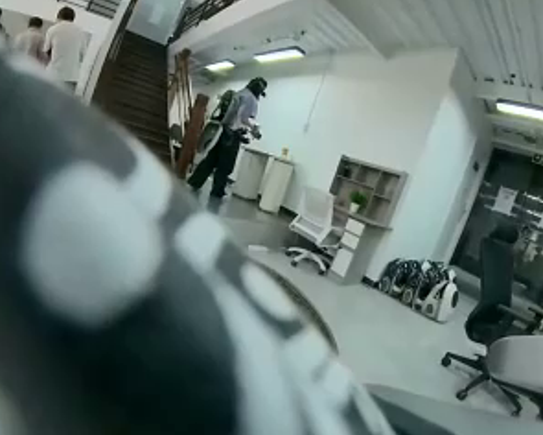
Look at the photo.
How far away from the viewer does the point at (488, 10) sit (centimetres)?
158.1 centimetres
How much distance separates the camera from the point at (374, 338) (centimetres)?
170.0 centimetres
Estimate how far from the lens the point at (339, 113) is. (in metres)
3.403 metres
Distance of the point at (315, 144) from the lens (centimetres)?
363.9 centimetres
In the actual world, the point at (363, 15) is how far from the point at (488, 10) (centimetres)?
127.9 centimetres
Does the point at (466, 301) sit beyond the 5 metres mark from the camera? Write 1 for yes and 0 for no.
0
